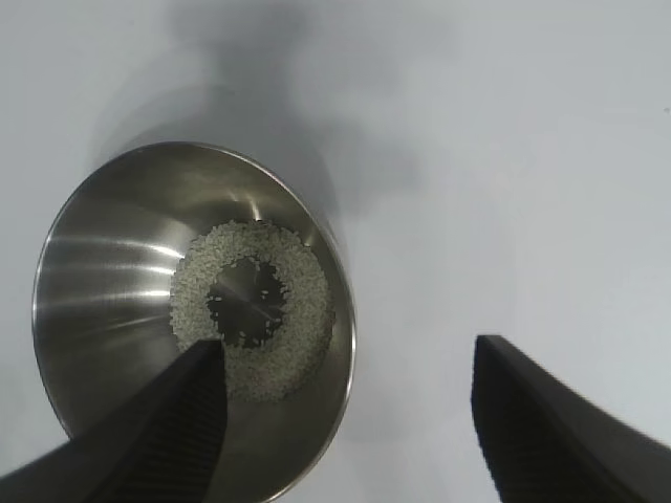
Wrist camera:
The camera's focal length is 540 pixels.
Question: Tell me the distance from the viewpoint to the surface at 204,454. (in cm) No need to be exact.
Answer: About 11 centimetres.

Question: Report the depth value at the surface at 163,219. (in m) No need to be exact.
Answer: About 0.38 metres.

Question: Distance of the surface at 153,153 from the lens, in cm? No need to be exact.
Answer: About 33 centimetres.

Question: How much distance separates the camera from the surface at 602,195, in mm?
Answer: About 336 millimetres.

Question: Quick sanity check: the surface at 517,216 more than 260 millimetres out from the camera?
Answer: Yes.

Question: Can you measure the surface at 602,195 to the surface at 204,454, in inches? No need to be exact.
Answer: About 12 inches.

